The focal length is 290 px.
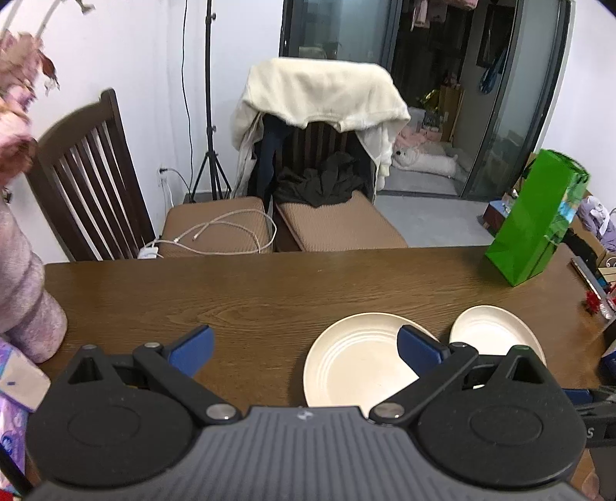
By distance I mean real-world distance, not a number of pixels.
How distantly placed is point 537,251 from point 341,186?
0.812 m

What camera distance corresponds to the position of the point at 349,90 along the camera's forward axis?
956 millimetres

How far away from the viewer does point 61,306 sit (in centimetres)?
33.7

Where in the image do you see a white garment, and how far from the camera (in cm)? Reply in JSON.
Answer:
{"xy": [320, 96], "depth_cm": 96.2}

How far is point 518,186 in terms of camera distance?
82.72 inches

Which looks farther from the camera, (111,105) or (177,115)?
(177,115)

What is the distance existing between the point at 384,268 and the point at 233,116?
0.841 m

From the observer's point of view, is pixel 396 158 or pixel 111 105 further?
pixel 396 158

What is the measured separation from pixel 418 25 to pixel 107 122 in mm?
3026

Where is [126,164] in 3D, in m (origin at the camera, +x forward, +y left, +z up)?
(0.744, 0.564, 0.292)

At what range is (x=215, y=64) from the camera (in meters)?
1.173

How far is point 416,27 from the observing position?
235.6 cm

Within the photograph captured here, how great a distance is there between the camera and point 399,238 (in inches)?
39.53

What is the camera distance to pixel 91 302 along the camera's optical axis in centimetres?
37.6

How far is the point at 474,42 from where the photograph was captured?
2500 mm

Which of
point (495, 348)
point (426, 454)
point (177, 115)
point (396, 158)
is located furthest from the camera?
point (396, 158)

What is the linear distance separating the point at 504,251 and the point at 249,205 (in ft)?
2.878

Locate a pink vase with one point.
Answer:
[22,301]

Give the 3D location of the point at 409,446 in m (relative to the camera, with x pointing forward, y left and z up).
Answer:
(0.047, -0.021, -0.039)
